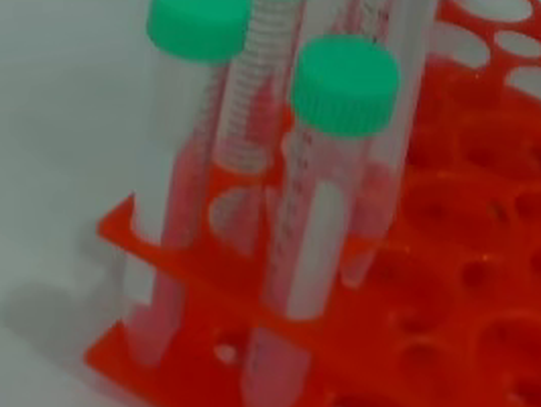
After mirroring the image left-to-right, would the green cap located at <346, 78> sit to the right or left of the test tube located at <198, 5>?

left

Measuring each object's horizontal distance from the right edge of the image, which is farther, the test tube or the green cap located at <346, 78>?

the test tube

